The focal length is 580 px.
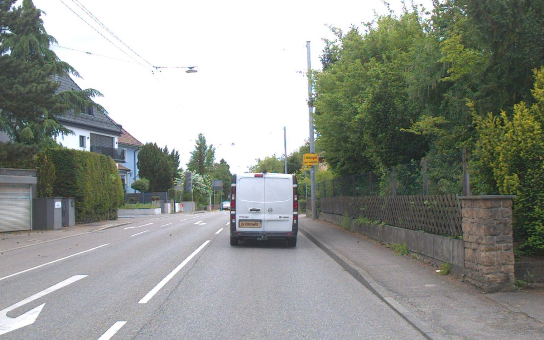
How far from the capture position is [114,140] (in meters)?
54.9

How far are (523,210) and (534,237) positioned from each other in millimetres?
405

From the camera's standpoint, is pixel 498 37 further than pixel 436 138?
No

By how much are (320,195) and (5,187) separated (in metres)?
14.3

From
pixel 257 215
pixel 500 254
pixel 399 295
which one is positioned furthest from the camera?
pixel 257 215

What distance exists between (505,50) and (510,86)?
24.7 inches

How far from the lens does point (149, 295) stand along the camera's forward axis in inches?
325

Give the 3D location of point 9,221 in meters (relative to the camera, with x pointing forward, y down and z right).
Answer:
(24.57, 2.11, -11.22)

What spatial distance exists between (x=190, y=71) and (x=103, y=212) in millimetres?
10575

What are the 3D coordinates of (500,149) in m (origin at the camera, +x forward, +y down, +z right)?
(9.12, -0.31, 3.59)

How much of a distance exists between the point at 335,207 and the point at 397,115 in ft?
23.0

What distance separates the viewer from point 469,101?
11.1 meters

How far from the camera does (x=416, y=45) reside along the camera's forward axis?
1539 cm

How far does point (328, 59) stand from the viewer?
75.2ft

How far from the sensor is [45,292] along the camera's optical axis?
8601 millimetres

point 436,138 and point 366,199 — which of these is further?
point 366,199

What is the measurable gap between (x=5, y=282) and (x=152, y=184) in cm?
5521

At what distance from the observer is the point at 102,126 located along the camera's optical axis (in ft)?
172

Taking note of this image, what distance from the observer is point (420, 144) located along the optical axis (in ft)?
50.4

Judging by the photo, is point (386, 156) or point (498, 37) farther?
point (386, 156)

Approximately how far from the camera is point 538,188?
8.34 m

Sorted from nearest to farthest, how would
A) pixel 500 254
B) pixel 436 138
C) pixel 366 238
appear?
1. pixel 500 254
2. pixel 436 138
3. pixel 366 238

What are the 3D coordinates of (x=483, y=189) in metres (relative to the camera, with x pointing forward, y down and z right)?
(9.65, 0.31, 3.53)
